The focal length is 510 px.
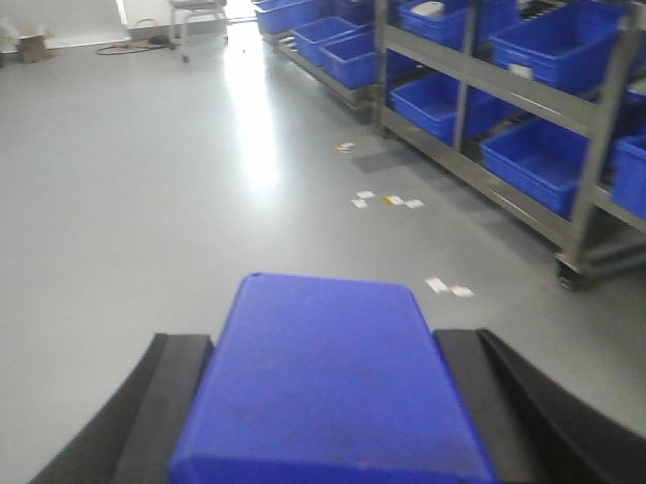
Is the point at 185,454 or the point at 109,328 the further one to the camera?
the point at 109,328

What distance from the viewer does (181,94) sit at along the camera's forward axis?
3.392 metres

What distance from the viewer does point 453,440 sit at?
7.7 centimetres

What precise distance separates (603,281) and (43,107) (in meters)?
3.272

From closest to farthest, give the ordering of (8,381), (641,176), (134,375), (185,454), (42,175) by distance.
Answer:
1. (185,454)
2. (134,375)
3. (641,176)
4. (8,381)
5. (42,175)

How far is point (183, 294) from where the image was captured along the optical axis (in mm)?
1729

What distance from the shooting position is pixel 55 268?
6.160 ft

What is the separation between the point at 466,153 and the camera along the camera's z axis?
6.863ft

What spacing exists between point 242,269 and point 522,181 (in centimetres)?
103.1

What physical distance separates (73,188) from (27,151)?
591mm

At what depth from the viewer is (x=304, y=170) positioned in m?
2.433

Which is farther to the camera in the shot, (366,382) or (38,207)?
(38,207)

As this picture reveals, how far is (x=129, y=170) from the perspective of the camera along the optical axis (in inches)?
98.67

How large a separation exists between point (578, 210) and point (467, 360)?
164.1 cm

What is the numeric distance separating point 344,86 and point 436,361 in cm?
278.1

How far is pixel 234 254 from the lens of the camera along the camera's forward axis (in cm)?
190.2

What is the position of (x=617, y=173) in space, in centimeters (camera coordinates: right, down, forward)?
(76.8, -18.0, 135.0)

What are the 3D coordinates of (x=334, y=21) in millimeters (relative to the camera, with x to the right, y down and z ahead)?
(76, -1405, 3233)

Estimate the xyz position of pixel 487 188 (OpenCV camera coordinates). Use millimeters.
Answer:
(629, -205, 1973)

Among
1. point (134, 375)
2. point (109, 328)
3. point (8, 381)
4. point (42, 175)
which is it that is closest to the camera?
point (134, 375)

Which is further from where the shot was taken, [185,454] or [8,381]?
[8,381]

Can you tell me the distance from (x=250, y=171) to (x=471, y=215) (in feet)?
3.431

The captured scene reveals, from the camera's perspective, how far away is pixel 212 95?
3.349m
